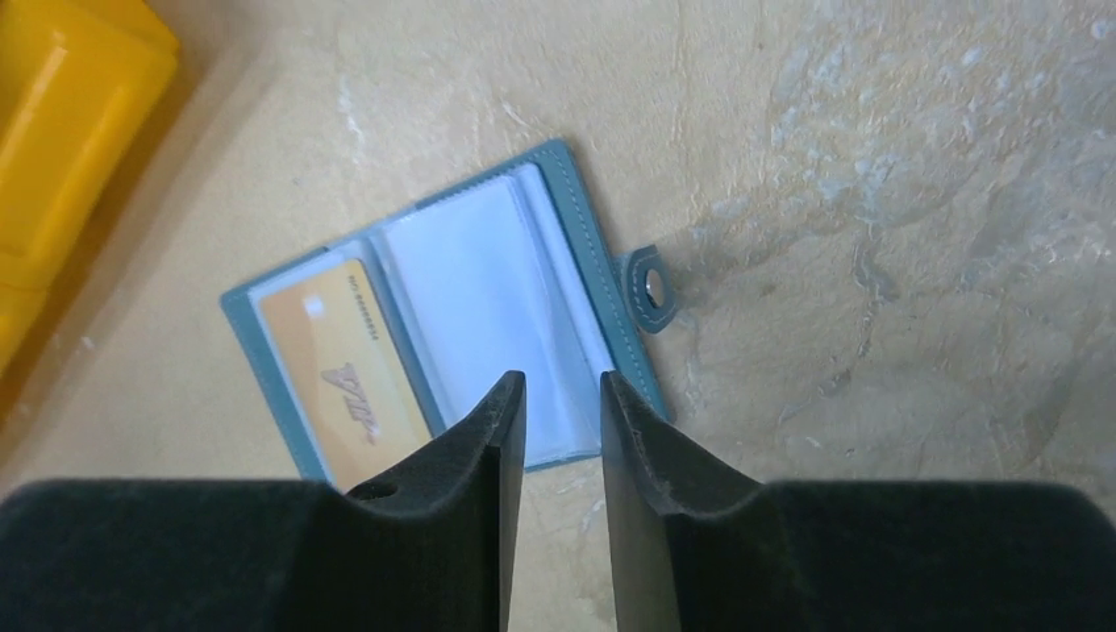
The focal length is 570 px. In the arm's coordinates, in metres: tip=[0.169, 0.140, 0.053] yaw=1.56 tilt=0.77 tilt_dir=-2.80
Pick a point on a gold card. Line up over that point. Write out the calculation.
Gold card: at (330, 336)
Where the gripper would land: (604, 350)
Offset right in the image ≈ -0.110 m
Offset up in the image ≈ -0.002 m
Image right, in the arm's axes = (cos(yaw), sin(yaw)) = (cos(1.56), sin(1.56)) = (0.011, 1.000)
Image up, in the arm's axes = (-sin(yaw), cos(yaw)) = (-1.000, 0.011)
Move = offset right · image right + offset up · image up = -0.110 · (0.011, 1.000) + (-0.002) · (-1.000, 0.011) = (0.001, -0.110) m
New position = tip + move = (0.169, 0.140) + (0.001, -0.110) = (0.170, 0.030) m
Length of the move = √(0.001² + (-0.110)²) = 0.110 m
Lined up already (within 0.02 m)? 0.110 ≥ 0.02, so no
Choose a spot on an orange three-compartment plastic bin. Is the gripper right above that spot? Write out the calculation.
Orange three-compartment plastic bin: at (87, 49)
Where the gripper would land: (604, 350)
Offset right in the image ≈ -0.153 m
Offset up in the image ≈ 0.095 m
Image right, in the arm's axes = (cos(yaw), sin(yaw)) = (cos(1.56), sin(1.56)) = (0.011, 1.000)
Image up, in the arm's axes = (-sin(yaw), cos(yaw)) = (-1.000, 0.011)
Move = offset right · image right + offset up · image up = -0.153 · (0.011, 1.000) + 0.095 · (-1.000, 0.011) = (-0.097, -0.152) m
New position = tip + move = (0.169, 0.140) + (-0.097, -0.152) = (0.072, -0.012) m
Length of the move = √((-0.097)² + (-0.152)²) = 0.180 m
Lined up (within 0.02 m)? 0.180 ≥ 0.02, so no
